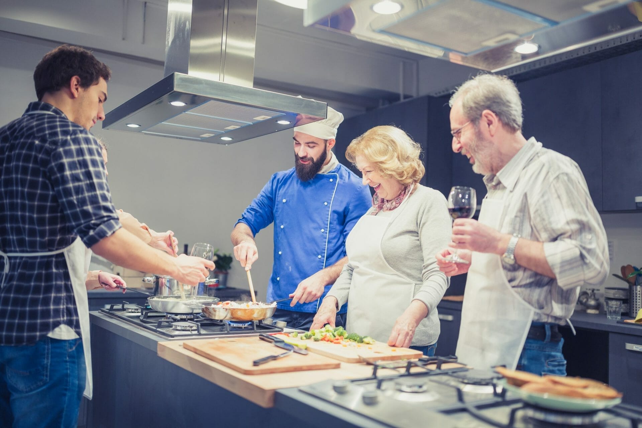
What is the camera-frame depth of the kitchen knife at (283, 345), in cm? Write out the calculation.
Edge pixels: (259, 334), (306, 354)
Actual span across the line of sight ≈ 14.4 cm
Span in pixels = √((306 - 259)² + (354 - 334)²) = 51 px
Focal length ≈ 550 px
Depth = focal length × actual span / span in pixels = 550 × 14.4 / 51 = 155.3 cm
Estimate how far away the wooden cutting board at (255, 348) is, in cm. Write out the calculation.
Edge pixels: (183, 343), (340, 364)
Actual span across the line of sight ≈ 39.6 cm
Span in pixels = √((340 - 183)² + (364 - 343)²) = 158 px
Depth = focal length × actual span / span in pixels = 550 × 39.6 / 158 = 137.8 cm
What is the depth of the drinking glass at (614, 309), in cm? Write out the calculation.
Edge pixels: (613, 299), (613, 320)
Actual span across the line of sight ≈ 11.9 cm
Span in pixels = 320 - 299 = 21 px
Depth = focal length × actual span / span in pixels = 550 × 11.9 / 21 = 311.7 cm
